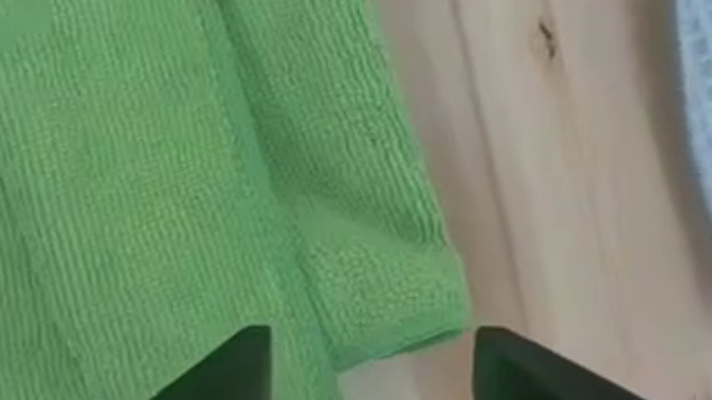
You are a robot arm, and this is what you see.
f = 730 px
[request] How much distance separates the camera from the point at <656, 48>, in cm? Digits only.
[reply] 21.3
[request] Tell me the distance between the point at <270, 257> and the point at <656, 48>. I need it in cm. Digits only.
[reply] 12.5
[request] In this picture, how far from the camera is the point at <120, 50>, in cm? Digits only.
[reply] 18.0
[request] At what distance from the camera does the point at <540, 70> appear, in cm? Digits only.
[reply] 20.6
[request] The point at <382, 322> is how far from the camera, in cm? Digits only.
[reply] 18.2
